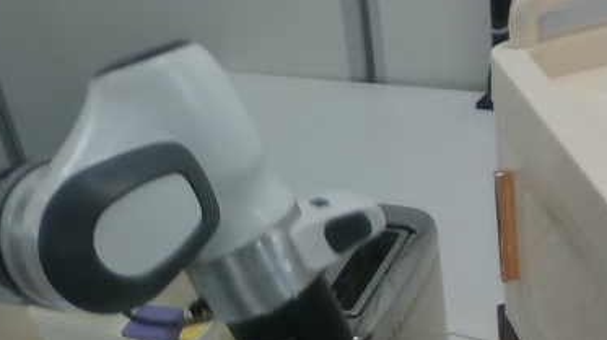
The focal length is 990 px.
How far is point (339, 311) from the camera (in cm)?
66.1
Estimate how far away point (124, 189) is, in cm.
55.0
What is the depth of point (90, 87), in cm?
59.9
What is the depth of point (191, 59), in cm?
58.7
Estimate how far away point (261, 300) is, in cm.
62.2
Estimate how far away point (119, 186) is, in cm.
55.1
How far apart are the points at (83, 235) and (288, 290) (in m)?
0.148
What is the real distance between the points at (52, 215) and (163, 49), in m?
0.122
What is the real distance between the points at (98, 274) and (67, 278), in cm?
1.8
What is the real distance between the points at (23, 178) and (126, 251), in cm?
10.0
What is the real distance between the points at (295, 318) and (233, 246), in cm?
6.6
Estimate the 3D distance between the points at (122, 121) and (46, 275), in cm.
10.0
